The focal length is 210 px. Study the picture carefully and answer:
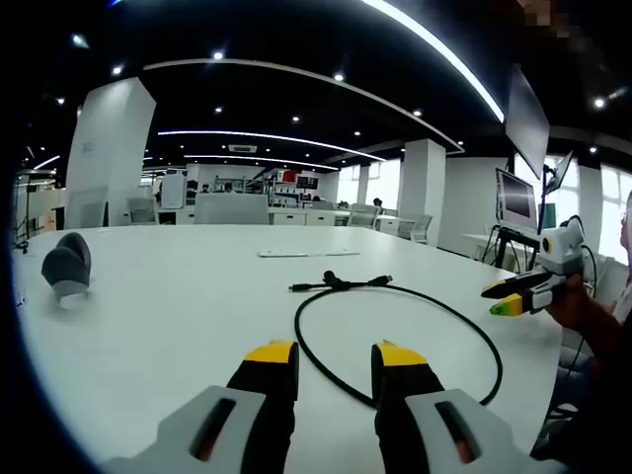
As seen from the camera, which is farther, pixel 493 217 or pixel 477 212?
pixel 477 212

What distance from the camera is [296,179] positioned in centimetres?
554.5

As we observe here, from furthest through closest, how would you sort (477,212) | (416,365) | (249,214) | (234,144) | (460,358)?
(234,144), (477,212), (249,214), (460,358), (416,365)

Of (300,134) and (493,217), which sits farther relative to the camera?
(300,134)

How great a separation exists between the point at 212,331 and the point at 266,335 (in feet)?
0.21

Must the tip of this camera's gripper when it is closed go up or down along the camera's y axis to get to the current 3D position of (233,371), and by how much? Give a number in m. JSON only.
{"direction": "down", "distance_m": 0.065}

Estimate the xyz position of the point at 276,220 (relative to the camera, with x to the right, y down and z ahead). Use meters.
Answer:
(-0.635, -0.270, 2.439)

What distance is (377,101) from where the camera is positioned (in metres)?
2.74

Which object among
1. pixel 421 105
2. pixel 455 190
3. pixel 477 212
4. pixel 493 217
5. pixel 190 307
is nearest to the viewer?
pixel 190 307

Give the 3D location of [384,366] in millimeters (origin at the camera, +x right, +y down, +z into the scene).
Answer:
(24, 54, 77)

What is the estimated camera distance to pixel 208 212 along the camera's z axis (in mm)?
1009

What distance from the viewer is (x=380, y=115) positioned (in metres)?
3.44

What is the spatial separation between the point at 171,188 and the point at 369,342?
2.50 meters

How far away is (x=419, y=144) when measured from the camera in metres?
4.01

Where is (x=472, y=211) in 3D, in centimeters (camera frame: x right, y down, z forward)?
(355.4, -78.4, 429.2)

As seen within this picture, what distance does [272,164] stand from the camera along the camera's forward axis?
233.69 inches

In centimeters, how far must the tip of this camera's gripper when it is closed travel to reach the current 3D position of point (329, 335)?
11.7

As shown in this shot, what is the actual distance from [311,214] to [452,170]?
4.47 meters

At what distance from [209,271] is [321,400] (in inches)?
13.45

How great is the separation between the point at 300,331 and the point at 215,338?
0.10m

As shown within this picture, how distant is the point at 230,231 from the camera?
817 mm

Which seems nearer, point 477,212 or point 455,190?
point 477,212

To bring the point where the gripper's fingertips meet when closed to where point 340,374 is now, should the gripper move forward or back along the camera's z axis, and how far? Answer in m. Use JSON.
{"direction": "forward", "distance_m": 0.039}

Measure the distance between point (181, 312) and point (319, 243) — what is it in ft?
1.80

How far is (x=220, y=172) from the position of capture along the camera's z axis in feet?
17.70

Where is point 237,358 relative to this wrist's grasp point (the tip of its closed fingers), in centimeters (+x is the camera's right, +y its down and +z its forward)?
(-8.6, 6.1, 4.0)

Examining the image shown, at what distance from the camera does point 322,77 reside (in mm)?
2103
